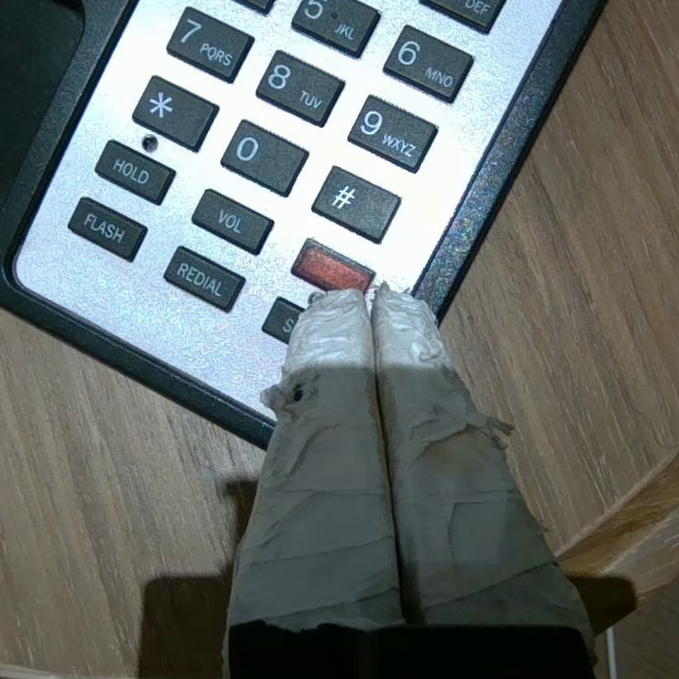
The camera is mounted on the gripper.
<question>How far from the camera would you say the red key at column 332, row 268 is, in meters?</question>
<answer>It's 0.129 m away.</answer>
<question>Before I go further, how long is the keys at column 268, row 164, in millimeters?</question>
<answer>My estimate is 15 mm.</answer>
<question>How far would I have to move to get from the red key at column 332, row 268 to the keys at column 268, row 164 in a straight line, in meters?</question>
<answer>Just about 0.024 m.</answer>
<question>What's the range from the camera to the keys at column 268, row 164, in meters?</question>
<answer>The keys at column 268, row 164 sits about 0.128 m away.</answer>
